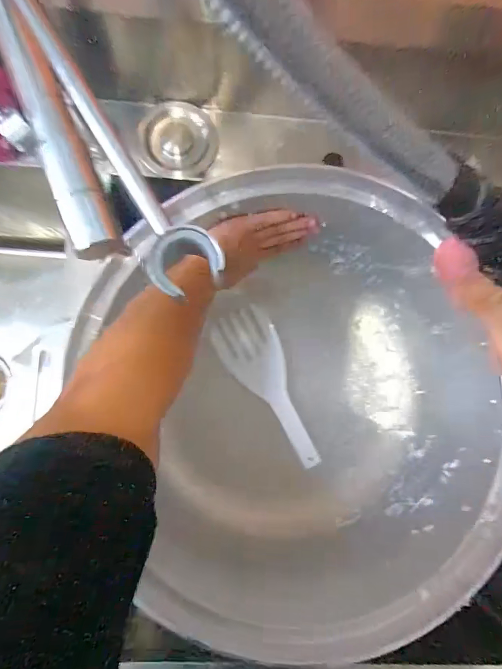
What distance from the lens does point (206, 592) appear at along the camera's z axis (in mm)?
496

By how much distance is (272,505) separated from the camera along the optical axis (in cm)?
55.7

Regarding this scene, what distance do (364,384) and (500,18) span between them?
0.483m

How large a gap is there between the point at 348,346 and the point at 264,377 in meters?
0.143

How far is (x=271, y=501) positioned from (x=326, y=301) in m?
0.308

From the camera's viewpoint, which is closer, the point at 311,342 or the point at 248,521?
the point at 248,521

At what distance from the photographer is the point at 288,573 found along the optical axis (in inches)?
20.83

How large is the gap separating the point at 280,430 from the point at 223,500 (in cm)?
12.7

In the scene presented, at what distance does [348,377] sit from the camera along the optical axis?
0.608 metres

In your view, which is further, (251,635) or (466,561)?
(251,635)

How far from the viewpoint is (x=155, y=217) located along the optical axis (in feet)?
0.580

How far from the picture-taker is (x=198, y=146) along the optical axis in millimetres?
433

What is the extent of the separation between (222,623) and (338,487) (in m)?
0.230

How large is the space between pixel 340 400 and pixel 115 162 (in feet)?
1.658

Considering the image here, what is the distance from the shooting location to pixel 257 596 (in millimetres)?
514

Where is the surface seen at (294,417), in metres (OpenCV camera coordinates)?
(0.066, 0.126, 0.589)

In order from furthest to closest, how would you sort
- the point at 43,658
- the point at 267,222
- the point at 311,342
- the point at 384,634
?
the point at 311,342, the point at 267,222, the point at 384,634, the point at 43,658

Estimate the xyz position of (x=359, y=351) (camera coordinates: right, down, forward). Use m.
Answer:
(0.171, 0.027, 0.612)

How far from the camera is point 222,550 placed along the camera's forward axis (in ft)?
1.717

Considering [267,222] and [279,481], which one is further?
[279,481]

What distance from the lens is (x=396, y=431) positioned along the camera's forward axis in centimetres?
57.7

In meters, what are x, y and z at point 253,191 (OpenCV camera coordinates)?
(0.003, -0.159, 0.433)

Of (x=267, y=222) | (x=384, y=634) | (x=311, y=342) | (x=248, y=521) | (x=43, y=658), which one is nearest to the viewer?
(x=43, y=658)
